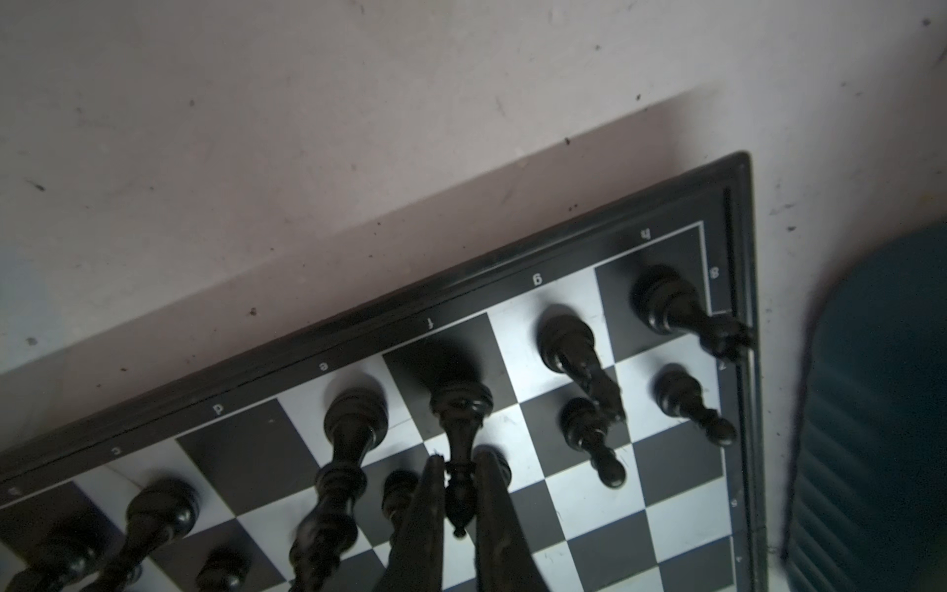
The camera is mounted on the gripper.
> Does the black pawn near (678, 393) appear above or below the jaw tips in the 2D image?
In the 2D image, the black pawn near (678, 393) is above the jaw tips.
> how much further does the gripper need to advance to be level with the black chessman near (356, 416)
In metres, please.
0.013 metres along the approach axis.
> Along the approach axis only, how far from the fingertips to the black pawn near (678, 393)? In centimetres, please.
It's 2.5 centimetres.
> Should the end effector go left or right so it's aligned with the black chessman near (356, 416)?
Looks like left.
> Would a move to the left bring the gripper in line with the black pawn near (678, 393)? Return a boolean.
false
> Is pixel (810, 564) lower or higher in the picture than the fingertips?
Pixel (810, 564) is lower in the picture.
